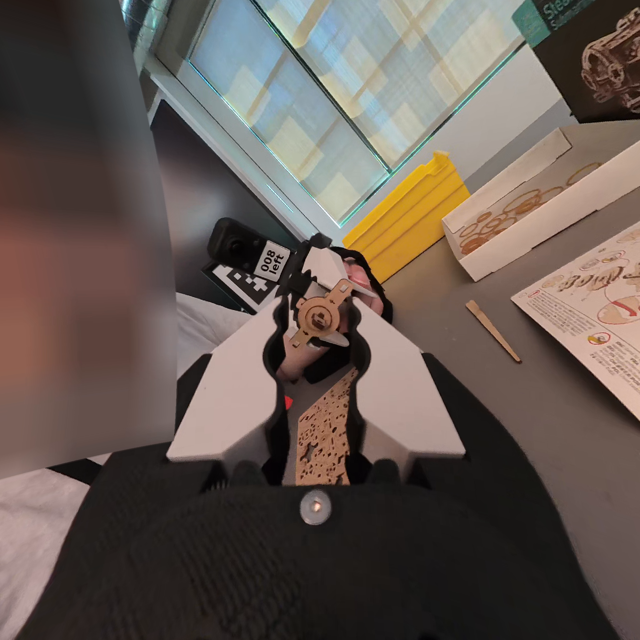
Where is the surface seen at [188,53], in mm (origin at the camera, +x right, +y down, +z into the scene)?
(-1162, -2358, 2378)

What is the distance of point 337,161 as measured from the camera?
2601mm

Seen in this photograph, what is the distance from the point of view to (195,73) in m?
2.425

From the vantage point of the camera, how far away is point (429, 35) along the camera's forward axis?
2064 millimetres

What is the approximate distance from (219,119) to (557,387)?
3.296 m

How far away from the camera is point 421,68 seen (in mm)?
2161

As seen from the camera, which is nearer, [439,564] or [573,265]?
[439,564]

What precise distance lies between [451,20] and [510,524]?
3147mm

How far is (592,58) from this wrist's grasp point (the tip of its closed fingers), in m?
0.344

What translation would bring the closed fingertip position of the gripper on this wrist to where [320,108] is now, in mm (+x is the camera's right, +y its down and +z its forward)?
(3, -1898, 2273)

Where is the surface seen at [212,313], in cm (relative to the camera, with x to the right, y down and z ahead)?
(-16.8, -1.1, 41.9)

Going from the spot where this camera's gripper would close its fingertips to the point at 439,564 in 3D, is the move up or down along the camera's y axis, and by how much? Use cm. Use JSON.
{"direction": "down", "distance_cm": 5.3}

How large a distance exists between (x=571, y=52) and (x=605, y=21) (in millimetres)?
51

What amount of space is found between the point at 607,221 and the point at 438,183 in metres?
0.247

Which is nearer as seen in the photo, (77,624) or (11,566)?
(77,624)

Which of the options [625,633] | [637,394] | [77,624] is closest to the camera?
[77,624]

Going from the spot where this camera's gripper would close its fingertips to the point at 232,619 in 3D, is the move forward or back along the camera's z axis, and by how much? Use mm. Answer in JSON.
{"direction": "back", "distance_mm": 115}

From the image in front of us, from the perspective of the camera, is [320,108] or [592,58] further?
[320,108]

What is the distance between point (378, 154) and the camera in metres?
2.496

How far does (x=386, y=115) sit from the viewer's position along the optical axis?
7.729 feet

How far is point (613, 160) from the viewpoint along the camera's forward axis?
21.8 cm

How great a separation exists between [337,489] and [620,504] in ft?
0.460

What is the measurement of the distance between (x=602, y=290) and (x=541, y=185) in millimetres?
250

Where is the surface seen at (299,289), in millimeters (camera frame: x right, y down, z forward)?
(-20, -30, 261)

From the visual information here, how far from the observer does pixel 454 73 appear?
7.010 ft

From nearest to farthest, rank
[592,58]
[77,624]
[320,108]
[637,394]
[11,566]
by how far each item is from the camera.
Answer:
[77,624] → [637,394] → [11,566] → [592,58] → [320,108]

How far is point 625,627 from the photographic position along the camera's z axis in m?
0.091
